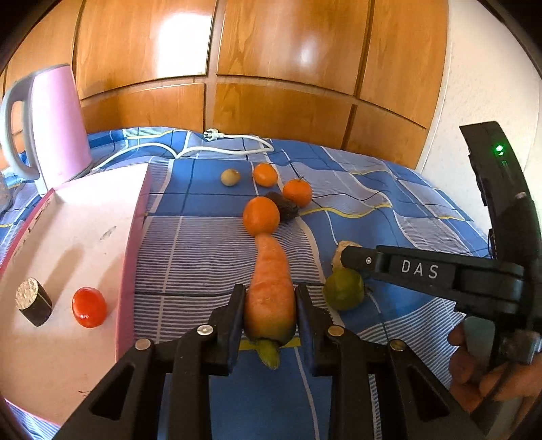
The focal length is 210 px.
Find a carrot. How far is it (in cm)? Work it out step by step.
Position in the image: (270, 303)
Edge pixels: (245, 300), (295, 302)
Apparent size = sqrt((295 - 245)^2 + (302 - 300)^2) = 50 px
Actual size ≈ 2.6 cm
Distance = focal length * actual size / apparent size = 210 * 2.6 / 50 = 10.9 cm
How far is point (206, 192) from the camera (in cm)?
26.4
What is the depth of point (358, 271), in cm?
14.7
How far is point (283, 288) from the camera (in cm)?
11.0
